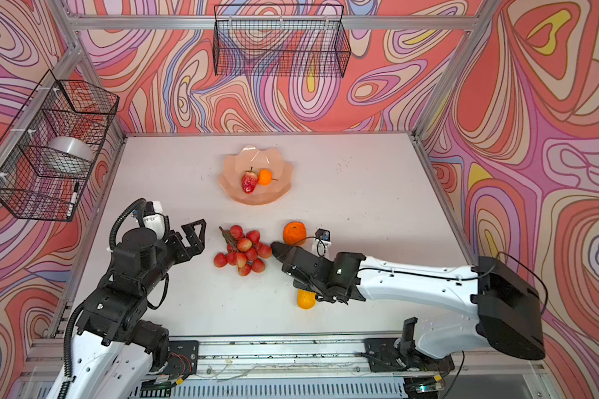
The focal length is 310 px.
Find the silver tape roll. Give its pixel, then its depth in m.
(69, 153), 0.716 m
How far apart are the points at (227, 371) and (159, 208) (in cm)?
42.8
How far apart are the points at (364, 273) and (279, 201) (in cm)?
48.7
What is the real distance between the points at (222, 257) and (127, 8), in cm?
76.9
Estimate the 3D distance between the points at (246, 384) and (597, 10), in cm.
106.9
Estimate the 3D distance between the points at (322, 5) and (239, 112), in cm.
46.9
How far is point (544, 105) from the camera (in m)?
0.72
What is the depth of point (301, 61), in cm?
105.2
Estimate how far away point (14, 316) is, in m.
0.72
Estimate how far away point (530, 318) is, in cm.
43.9
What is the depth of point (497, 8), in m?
0.88
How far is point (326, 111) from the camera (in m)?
1.21
